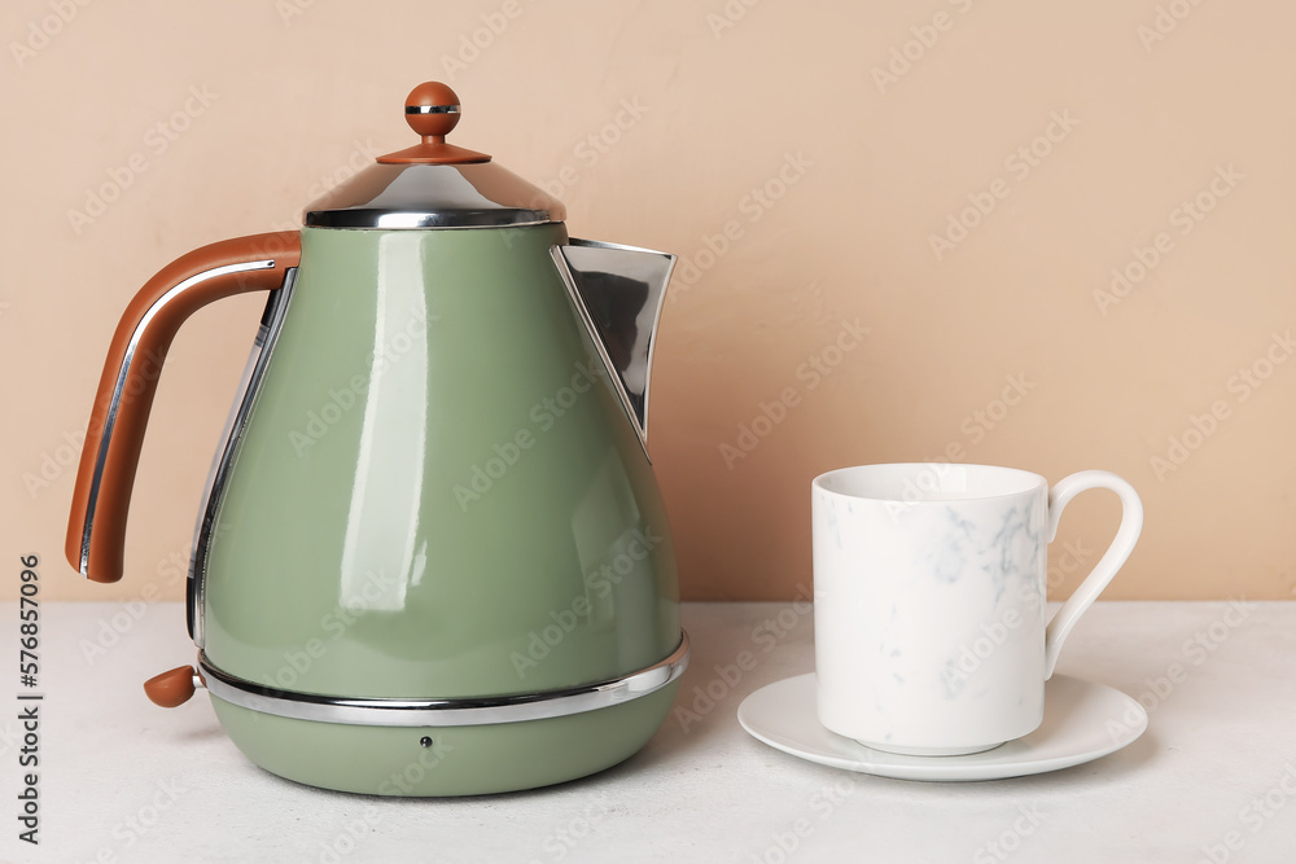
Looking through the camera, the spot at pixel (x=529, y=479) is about 685 mm away.
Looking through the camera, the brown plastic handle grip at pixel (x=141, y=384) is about 725 mm away.
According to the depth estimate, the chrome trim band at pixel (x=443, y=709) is 670 mm from the camera.
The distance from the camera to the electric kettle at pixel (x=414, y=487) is 675 mm.
